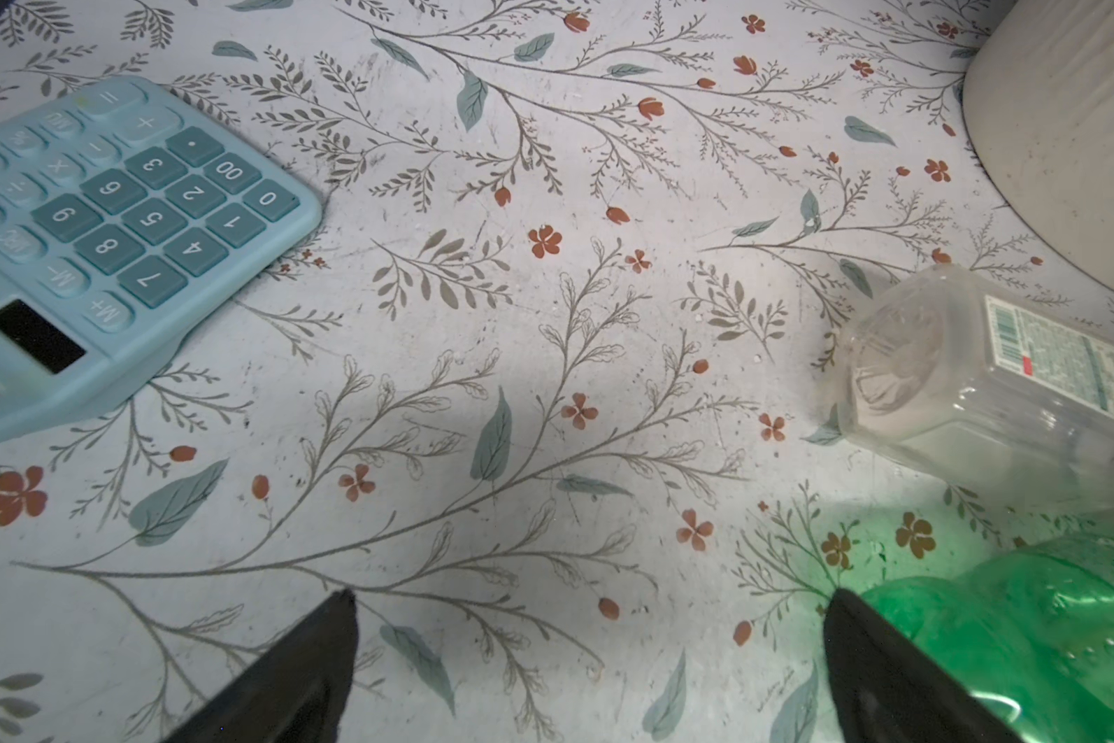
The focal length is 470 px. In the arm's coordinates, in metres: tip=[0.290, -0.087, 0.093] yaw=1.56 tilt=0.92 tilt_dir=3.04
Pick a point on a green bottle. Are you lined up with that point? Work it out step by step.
Green bottle: at (1098, 637)
Spot straight below the gripper: (558, 610)
Error right in the image ≈ 0.143 m
Error up in the image ≈ -0.006 m
Image right, in the arm's axes = (cos(yaw), sin(yaw)) = (cos(1.56), sin(1.56)) = (0.011, 1.000)
Image up, in the arm's axes = (-sin(yaw), cos(yaw)) = (-1.000, 0.011)
Move = error right * image right + error up * image up = 0.143 * (0.011, 1.000) + (-0.006) * (-1.000, 0.011) = (0.008, 0.143) m
Goal = tip + move = (0.290, -0.087) + (0.008, 0.143) = (0.298, 0.056) m
Distance to move = sqrt(0.008^2 + 0.143^2) = 0.143 m
Lined up (within 0.02 m)? 0.143 >= 0.02, so no
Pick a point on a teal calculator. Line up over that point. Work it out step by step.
Teal calculator: at (101, 214)
Spot straight below the gripper: (558, 610)
Error right in the image ≈ -0.178 m
Error up in the image ≈ 0.128 m
Image right, in the arm's axes = (cos(yaw), sin(yaw)) = (cos(1.56), sin(1.56)) = (0.011, 1.000)
Image up, in the arm's axes = (-sin(yaw), cos(yaw)) = (-1.000, 0.011)
Move = error right * image right + error up * image up = -0.178 * (0.011, 1.000) + 0.128 * (-1.000, 0.011) = (-0.130, -0.177) m
Goal = tip + move = (0.290, -0.087) + (-0.130, -0.177) = (0.160, -0.264) m
Distance to move = sqrt((-0.130)^2 + (-0.177)^2) = 0.220 m
Lined up already (within 0.02 m)? 0.220 >= 0.02, so no
